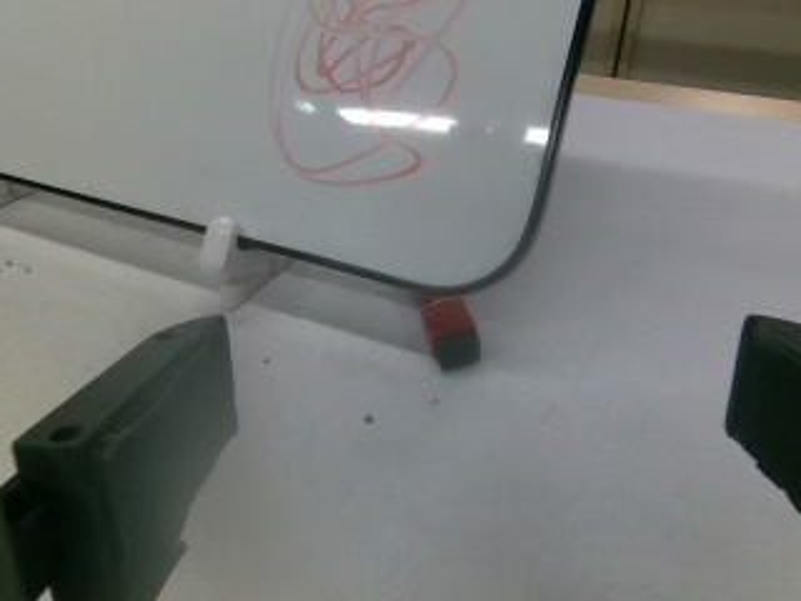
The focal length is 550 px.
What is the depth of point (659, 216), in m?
0.25
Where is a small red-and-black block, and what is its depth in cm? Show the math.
Position in the image: (446, 329)
Opposite edges: (425, 337), (474, 324)
Apparent size = sqrt((474 - 425)^2 + (337 - 324)^2) = 51 px
True size: about 1.7 cm
Distance = focal length * true size / apparent size = 550 * 1.7 / 51 = 18.3 cm
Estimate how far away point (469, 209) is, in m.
0.17
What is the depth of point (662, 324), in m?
0.20
